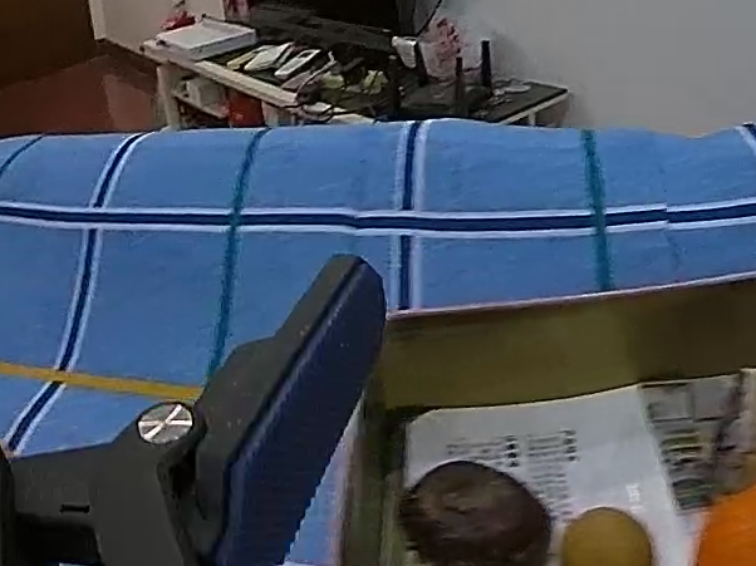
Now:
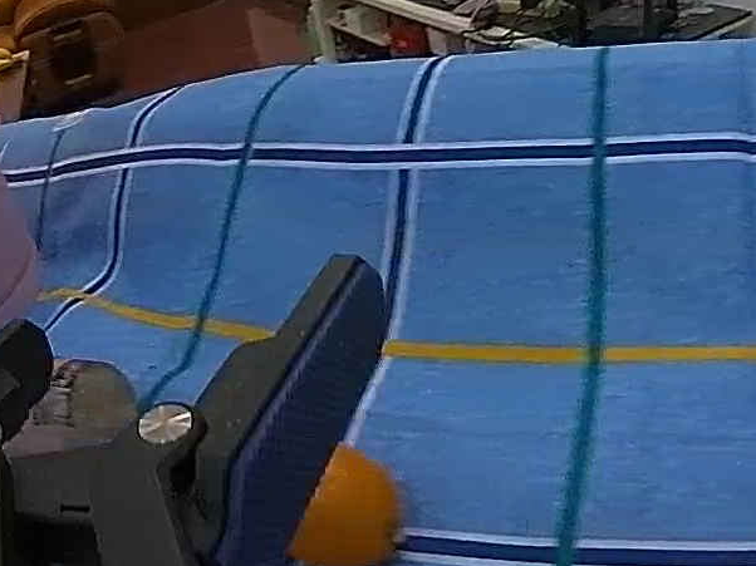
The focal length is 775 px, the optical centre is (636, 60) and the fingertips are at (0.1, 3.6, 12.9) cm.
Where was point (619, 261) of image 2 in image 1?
[240, 316]
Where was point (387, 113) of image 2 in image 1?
[88, 180]
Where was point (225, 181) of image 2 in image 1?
out of view
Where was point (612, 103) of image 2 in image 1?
[252, 179]
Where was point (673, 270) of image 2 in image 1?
[280, 327]
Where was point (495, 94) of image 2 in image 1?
[167, 168]
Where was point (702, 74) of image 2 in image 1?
[329, 155]
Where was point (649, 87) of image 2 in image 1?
[285, 165]
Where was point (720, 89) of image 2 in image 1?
[341, 169]
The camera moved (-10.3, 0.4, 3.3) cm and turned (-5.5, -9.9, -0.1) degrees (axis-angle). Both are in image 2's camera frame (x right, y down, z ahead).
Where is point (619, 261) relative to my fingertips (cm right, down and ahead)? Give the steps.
In image 1: (240, 316)
Lens distortion: too large to triangulate
Depth by eye ≈ 26.7 cm
Right of the camera ≈ -0.6 cm
Down from the camera ≈ 7.1 cm
Offset = (right, down, depth) - fingertips = (-0.6, 7.1, 26.7) - (0.1, 3.6, 12.9) = (-0.7, 3.5, 13.8) cm
Would closing now pinch that exact spot? no
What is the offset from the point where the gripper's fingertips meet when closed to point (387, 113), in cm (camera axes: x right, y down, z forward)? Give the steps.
In image 1: (88, 180)
Lens distortion: too large to triangulate
Depth by eye ≈ 31.2 cm
Right of the camera ≈ -10.4 cm
Down from the camera ≈ 2.2 cm
Offset = (right, down, depth) - fingertips = (-10.4, 2.2, 31.2) - (0.1, 3.6, 12.9) = (-10.5, -1.4, 18.3) cm
Would closing now pinch that exact spot? no
